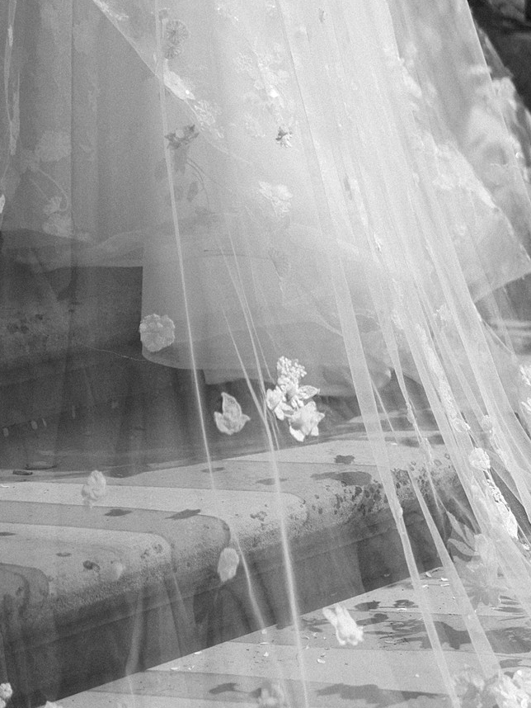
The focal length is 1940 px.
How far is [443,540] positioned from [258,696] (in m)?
0.42

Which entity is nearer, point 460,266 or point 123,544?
point 123,544

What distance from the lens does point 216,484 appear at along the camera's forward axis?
107 inches

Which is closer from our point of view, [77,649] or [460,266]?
[77,649]

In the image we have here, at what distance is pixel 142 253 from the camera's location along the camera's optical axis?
2.86 meters

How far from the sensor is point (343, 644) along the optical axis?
2.74 m

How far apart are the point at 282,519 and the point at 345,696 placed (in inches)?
10.0

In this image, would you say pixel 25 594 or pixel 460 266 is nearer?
pixel 25 594

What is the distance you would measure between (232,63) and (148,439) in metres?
0.60

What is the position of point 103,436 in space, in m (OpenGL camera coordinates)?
(-0.23, -0.12, -2.80)

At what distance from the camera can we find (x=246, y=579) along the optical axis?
2674 millimetres

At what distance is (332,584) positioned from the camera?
2833mm

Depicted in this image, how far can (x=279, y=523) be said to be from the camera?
2660mm

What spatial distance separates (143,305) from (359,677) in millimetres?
617

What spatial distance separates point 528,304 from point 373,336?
625 millimetres

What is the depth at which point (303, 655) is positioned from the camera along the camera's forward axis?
2.70 m

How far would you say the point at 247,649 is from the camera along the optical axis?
2.66 m

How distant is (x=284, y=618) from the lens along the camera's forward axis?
2714 millimetres

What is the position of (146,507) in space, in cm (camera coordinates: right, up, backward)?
(-16, -21, -269)

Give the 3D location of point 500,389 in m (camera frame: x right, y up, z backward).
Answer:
(0.37, -0.06, -3.06)

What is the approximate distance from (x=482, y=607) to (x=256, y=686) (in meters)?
0.40
